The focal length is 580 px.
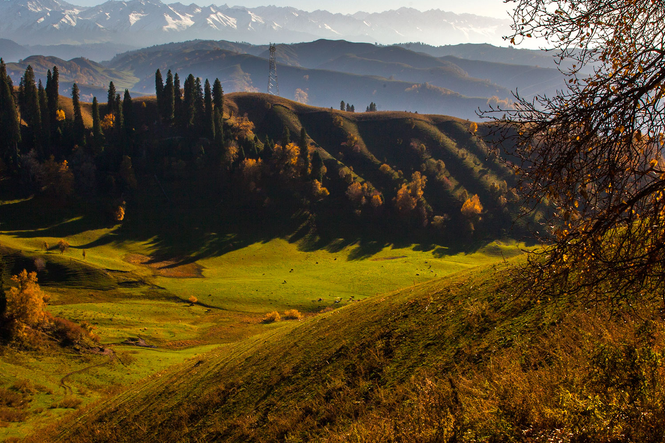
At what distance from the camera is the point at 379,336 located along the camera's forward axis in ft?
113

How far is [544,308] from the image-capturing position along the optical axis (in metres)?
27.5

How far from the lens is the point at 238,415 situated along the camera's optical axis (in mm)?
31538

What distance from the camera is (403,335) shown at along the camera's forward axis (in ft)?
109

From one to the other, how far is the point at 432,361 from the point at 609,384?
1299cm

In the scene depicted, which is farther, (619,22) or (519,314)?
(519,314)

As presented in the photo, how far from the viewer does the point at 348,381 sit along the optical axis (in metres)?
30.3

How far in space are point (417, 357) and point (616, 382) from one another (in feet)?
47.9

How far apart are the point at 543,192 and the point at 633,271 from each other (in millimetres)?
2149

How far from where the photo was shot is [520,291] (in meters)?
10.9

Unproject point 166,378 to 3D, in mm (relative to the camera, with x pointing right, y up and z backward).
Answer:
(-14201, -13535, -48167)

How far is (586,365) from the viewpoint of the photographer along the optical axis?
19.9m

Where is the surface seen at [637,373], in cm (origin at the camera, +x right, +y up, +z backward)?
(803, -406, -1540)

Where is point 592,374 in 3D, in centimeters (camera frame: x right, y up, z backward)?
(733, -440, -1645)

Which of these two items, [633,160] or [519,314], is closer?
[633,160]

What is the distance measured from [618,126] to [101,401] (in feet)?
164

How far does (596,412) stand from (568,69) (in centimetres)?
870

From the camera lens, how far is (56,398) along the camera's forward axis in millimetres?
73637

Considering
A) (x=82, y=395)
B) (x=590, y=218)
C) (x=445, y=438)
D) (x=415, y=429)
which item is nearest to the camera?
(x=590, y=218)

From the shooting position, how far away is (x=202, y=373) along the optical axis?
43655 millimetres

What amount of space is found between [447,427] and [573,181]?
709 centimetres

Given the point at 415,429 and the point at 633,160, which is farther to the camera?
the point at 415,429

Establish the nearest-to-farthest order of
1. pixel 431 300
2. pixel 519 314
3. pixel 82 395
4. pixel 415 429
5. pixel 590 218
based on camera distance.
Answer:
pixel 590 218 → pixel 415 429 → pixel 519 314 → pixel 431 300 → pixel 82 395
